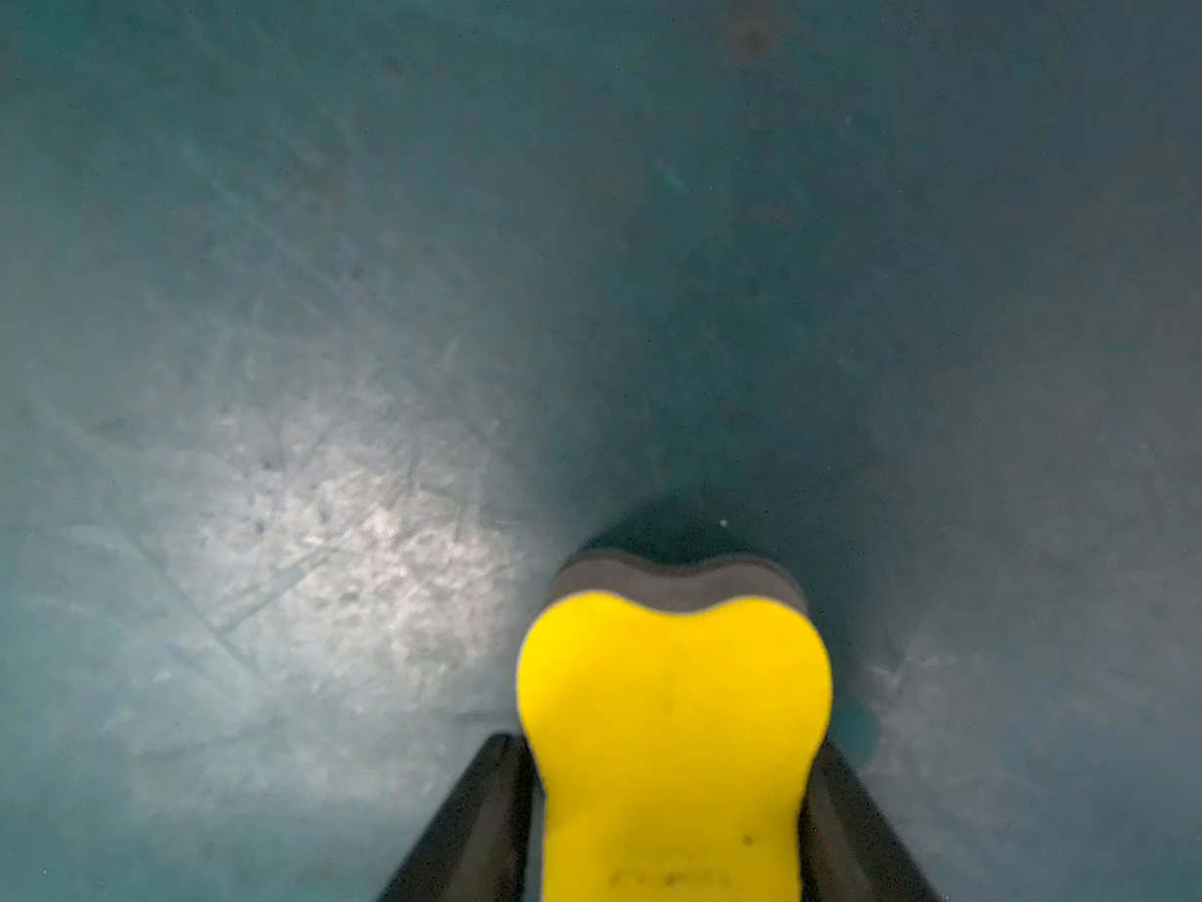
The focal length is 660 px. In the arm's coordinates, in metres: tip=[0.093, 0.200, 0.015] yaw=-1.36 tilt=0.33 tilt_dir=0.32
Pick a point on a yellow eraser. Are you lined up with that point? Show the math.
Yellow eraser: at (672, 667)
Spot straight below the gripper: (665, 790)
Offset right in the image ≈ 0.000 m
Offset up in the image ≈ 0.025 m
Image right, in the arm's axes = (cos(yaw), sin(yaw)) = (cos(-1.36), sin(-1.36)) = (0.209, -0.978)
Image up, in the arm's axes = (-sin(yaw), cos(yaw)) = (0.978, 0.209)
Move = offset right * image right + offset up * image up = 0.000 * (0.209, -0.978) + 0.025 * (0.978, 0.209) = (0.024, 0.005) m
Goal = tip + move = (0.093, 0.200) + (0.024, 0.005) = (0.117, 0.205) m
Distance to move = sqrt(0.024^2 + 0.005^2) = 0.025 m
Lined up (within 0.02 m)? 0.025 >= 0.02, so no
